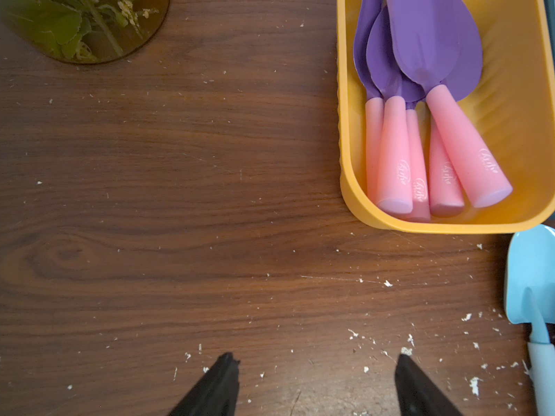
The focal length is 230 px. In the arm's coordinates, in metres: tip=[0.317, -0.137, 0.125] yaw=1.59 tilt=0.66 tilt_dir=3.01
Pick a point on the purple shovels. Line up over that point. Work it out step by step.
Purple shovels: at (433, 43)
Going straight down, the gripper lands at: (297, 304)
Gap right in the picture ≈ 0.116 m
Gap up in the picture ≈ 0.215 m
Picture right, in the arm's axes = (cos(yaw), sin(yaw)) = (cos(1.59), sin(1.59)) = (-0.019, 1.000)
Picture up, in the arm's axes = (-sin(yaw), cos(yaw)) = (-1.000, -0.019)
Move = gap right * picture right + gap up * picture up = 0.116 * (-0.019, 1.000) + 0.215 * (-1.000, -0.019) = (-0.217, 0.112) m
Target = tip + move = (0.317, -0.137) + (-0.217, 0.112) = (0.100, -0.025) m
Length of the move = sqrt((-0.217)^2 + 0.112^2) = 0.244 m
Lined up to begin with (within 0.02 m)? 0.244 >= 0.02, so no
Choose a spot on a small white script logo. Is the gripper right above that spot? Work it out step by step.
Small white script logo: at (402, 172)
Going straight down, the gripper lands at: (297, 304)
Gap right in the picture ≈ 0.072 m
Gap up in the picture ≈ 0.094 m
Picture right, in the arm's axes = (cos(yaw), sin(yaw)) = (cos(1.59), sin(1.59)) = (-0.019, 1.000)
Picture up, in the arm's axes = (-sin(yaw), cos(yaw)) = (-1.000, -0.019)
Move = gap right * picture right + gap up * picture up = 0.072 * (-0.019, 1.000) + 0.094 * (-1.000, -0.019) = (-0.095, 0.070) m
Target = tip + move = (0.317, -0.137) + (-0.095, 0.070) = (0.222, -0.067) m
Length of the move = sqrt((-0.095)^2 + 0.070^2) = 0.118 m
Lined up (within 0.02 m)? 0.118 >= 0.02, so no
